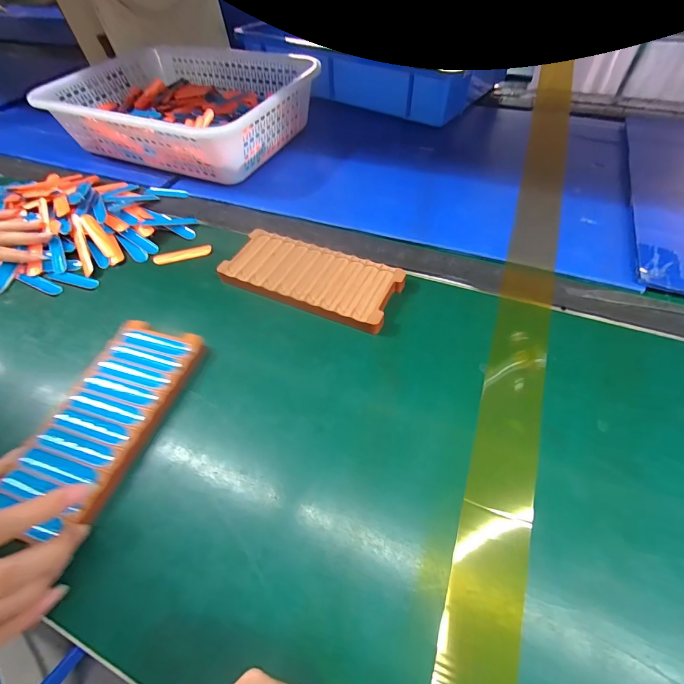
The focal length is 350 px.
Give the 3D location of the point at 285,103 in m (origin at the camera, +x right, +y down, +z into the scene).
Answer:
(-0.077, -0.323, 0.480)

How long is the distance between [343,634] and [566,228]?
16.57 inches

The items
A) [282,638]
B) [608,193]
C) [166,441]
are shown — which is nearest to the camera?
[282,638]

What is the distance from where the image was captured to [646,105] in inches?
22.22

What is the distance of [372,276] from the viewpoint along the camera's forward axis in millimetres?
340

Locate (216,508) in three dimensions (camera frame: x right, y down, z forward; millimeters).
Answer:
(-83, 110, 235)

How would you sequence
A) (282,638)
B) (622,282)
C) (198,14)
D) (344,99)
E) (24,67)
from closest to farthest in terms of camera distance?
1. (282,638)
2. (622,282)
3. (344,99)
4. (198,14)
5. (24,67)

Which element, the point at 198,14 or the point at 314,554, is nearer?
the point at 314,554

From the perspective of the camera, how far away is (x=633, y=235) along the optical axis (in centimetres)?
36.9

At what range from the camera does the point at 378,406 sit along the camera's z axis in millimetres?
272

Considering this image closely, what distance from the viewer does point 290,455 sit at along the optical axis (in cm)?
25.4

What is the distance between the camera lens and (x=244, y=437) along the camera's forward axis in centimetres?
26.5

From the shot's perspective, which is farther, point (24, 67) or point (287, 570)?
point (24, 67)

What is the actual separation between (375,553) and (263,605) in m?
0.07

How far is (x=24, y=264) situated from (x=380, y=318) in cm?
39.9

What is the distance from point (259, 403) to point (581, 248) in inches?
14.04

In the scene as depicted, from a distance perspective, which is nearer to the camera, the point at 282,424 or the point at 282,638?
the point at 282,638

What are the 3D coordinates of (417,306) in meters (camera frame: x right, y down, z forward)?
(0.070, -0.033, 0.330)

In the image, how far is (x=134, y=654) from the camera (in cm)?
19.4

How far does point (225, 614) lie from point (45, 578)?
0.10m

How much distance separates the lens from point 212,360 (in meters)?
0.31

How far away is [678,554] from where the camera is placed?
206mm

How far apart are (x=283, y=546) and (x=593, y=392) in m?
0.25
